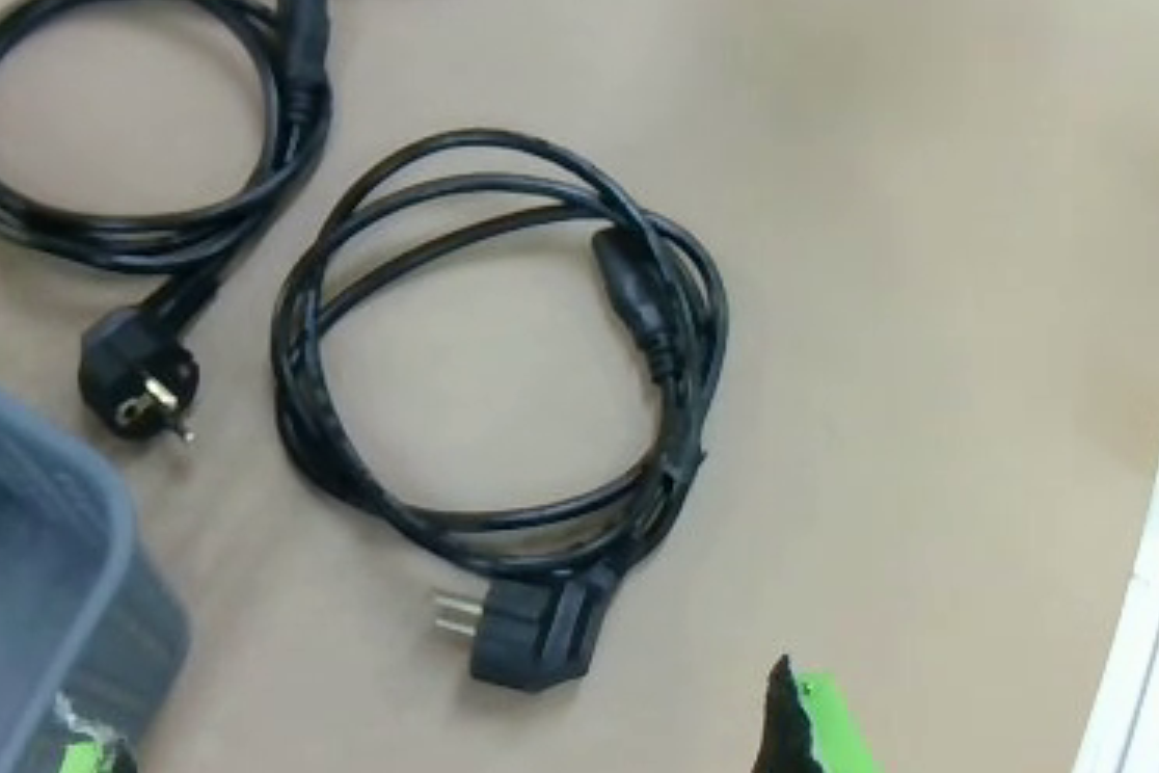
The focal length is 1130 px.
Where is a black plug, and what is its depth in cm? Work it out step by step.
Pixel: (531, 631)
Opposite edges: (526, 579), (544, 690)
Apparent size = sqrt((544 - 526)**2 + (690 - 579)**2) = 112 px
True size ~ 3.4 cm
Distance from the camera = focal length * true size / apparent size = 1130 * 3.4 / 112 = 34.3 cm
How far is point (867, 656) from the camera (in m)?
0.371
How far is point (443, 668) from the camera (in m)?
0.364
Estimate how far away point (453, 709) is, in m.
0.360
